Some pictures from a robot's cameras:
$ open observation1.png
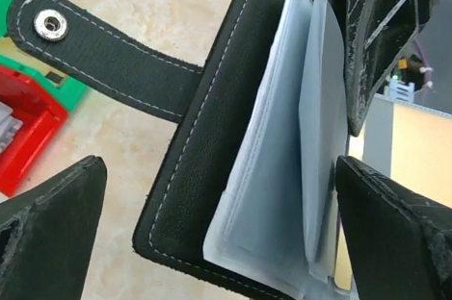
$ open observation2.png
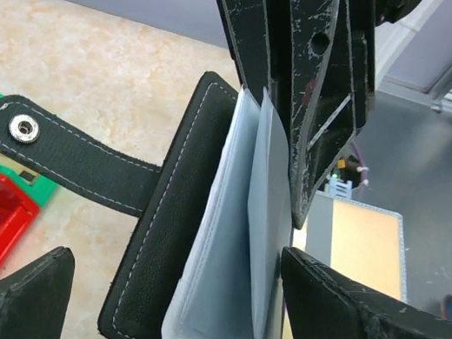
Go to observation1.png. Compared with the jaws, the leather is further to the left in the image.
